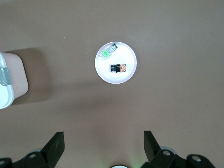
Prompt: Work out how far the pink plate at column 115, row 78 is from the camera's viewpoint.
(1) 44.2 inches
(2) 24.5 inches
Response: 2

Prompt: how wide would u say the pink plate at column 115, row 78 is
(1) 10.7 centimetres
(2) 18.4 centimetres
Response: 2

